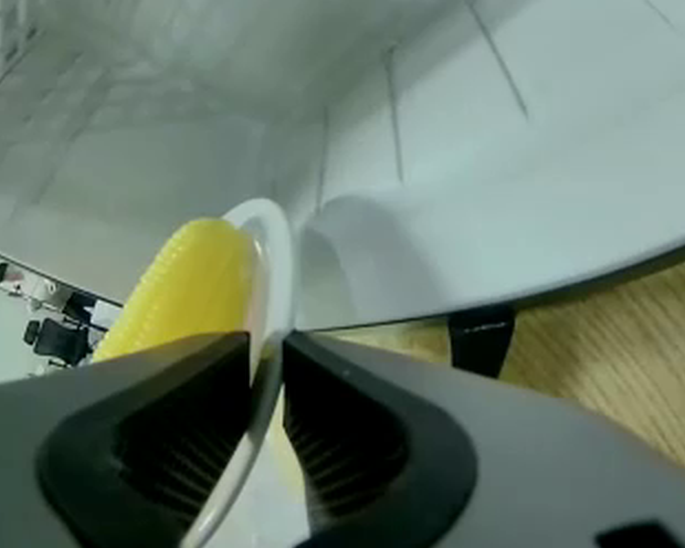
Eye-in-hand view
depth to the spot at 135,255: 22 centimetres
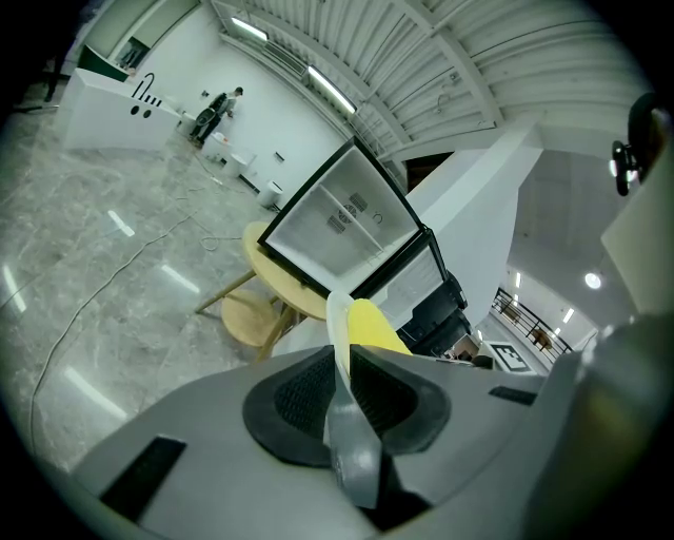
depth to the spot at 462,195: 67 centimetres
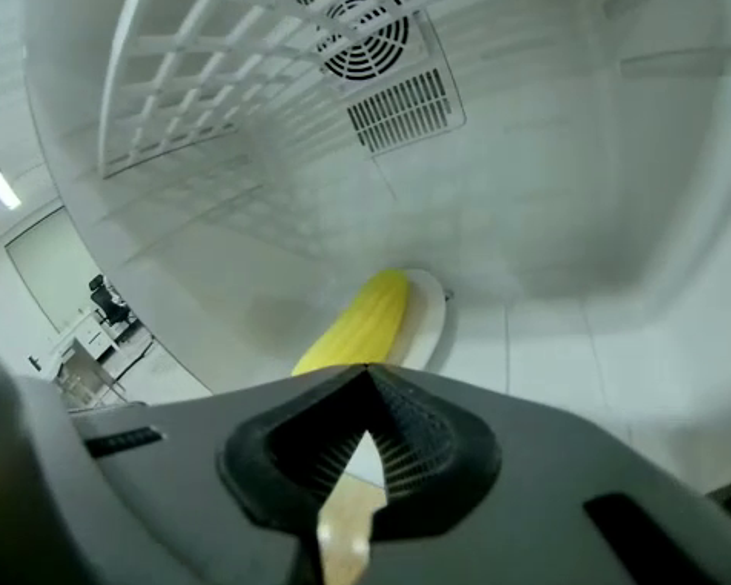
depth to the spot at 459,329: 20 centimetres
